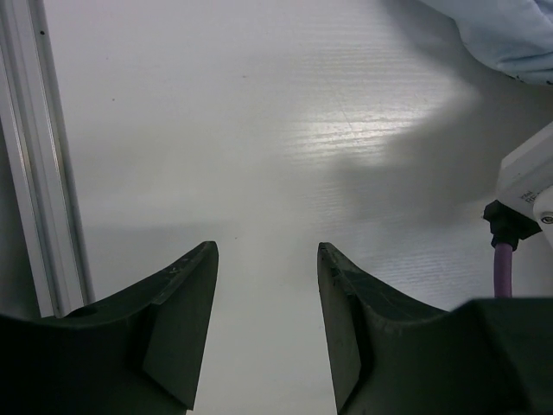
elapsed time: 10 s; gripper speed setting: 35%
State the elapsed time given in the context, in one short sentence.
The elapsed time is 10 s.
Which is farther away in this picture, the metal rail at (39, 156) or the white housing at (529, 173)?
The metal rail, it's more distant.
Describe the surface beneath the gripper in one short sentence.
It is a smooth, pale grey-white surface with a soft reflection of light on it.
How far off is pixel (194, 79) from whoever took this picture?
Depth: 23.7 centimetres.
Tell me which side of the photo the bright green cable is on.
The cable is purple, not green; it's on the right.
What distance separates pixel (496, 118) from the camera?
Maybe 27.0 centimetres.
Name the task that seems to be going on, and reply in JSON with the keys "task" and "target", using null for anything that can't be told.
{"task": null, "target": null}
